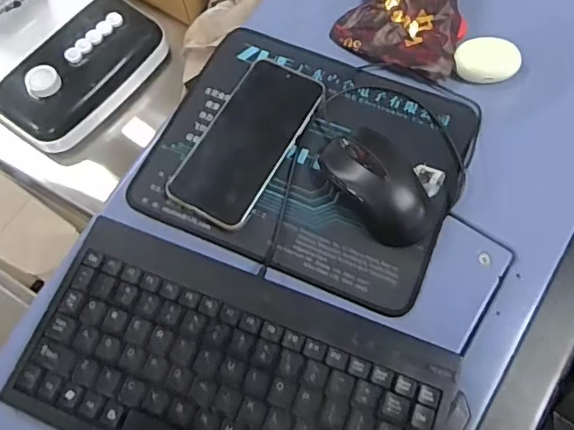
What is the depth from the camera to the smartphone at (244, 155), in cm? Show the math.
Edge pixels: (291, 69), (198, 214)
Actual span across the view ~ 15.1 cm
Apparent span = sqrt((291 - 198)**2 + (214 - 69)**2) = 172 px
Focal length ~ 540 px
Distance = focal length * actual span / apparent span = 540 * 15.1 / 172 = 47.4 cm
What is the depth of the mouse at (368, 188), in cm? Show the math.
Edge pixels: (339, 137), (421, 242)
Actual span across the view ~ 11.0 cm
Apparent span = sqrt((421 - 339)**2 + (242 - 137)**2) = 133 px
Distance = focal length * actual span / apparent span = 540 * 11.0 / 133 = 44.7 cm
